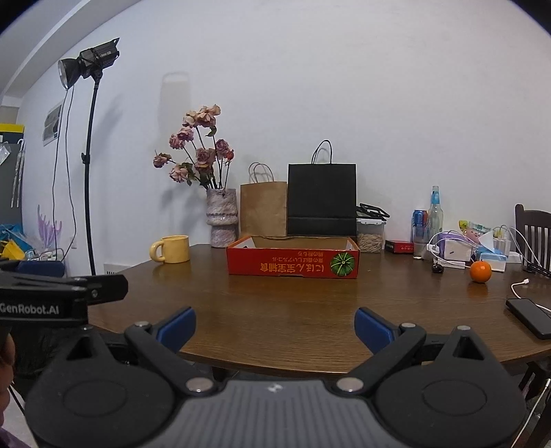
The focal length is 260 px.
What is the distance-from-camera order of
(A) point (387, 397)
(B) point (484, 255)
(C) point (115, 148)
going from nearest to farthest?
(A) point (387, 397) < (B) point (484, 255) < (C) point (115, 148)

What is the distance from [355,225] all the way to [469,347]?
33.72 inches

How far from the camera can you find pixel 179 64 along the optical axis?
104.1cm

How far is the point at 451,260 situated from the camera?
660mm

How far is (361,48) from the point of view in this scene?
0.838 meters

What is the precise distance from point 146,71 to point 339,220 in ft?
4.525

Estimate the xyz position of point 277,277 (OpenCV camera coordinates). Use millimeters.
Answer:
(1, 69, 630)

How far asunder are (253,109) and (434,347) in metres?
1.145

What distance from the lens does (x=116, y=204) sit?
1.275 metres

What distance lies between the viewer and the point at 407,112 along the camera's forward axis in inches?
33.65

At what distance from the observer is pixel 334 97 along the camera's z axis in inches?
36.13

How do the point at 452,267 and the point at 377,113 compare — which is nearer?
the point at 452,267

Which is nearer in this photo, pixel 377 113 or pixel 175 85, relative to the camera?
pixel 377 113

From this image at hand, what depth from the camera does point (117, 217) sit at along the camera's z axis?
1.287 metres

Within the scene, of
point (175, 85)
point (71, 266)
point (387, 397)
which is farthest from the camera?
point (71, 266)

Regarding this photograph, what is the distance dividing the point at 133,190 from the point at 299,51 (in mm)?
1106

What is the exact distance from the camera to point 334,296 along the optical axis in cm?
49.4

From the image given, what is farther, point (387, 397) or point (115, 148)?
point (115, 148)

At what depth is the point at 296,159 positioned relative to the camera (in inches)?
39.63

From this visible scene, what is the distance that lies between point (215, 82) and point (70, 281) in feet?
4.066

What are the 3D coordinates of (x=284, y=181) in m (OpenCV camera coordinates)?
(0.032, -0.279, 1.032)

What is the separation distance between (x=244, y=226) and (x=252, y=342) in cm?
76.0

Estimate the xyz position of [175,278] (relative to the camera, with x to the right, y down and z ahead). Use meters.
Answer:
(-0.256, 0.075, 0.616)
